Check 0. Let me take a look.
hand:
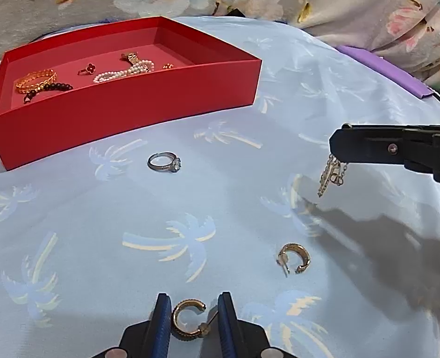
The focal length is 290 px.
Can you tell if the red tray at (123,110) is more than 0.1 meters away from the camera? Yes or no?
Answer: Yes.
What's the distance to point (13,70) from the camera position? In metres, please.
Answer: It's roughly 0.306 meters from the lens.
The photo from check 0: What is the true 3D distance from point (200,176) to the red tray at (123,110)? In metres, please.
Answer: Around 0.084 meters.
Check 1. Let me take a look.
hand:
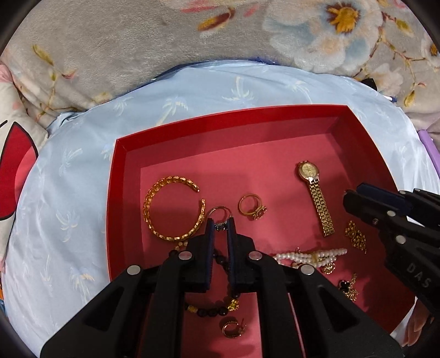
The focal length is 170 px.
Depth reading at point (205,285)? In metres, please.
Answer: Its depth is about 0.067 meters.
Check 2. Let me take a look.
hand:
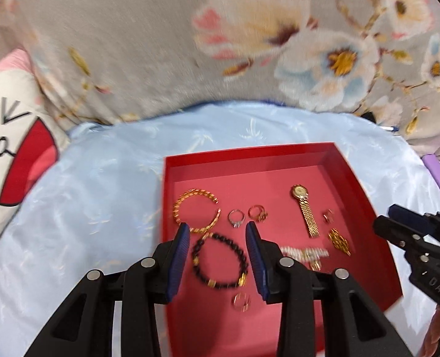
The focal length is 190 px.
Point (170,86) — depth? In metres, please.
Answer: Roughly 0.310 meters from the viewpoint.
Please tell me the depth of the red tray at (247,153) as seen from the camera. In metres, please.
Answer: It's roughly 0.236 meters from the lens.
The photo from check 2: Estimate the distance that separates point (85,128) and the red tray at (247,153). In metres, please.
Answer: About 0.364 meters apart.
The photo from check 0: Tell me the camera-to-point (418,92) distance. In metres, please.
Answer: That's 0.511 meters.
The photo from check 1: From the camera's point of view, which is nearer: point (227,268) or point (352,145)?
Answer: I'd say point (227,268).
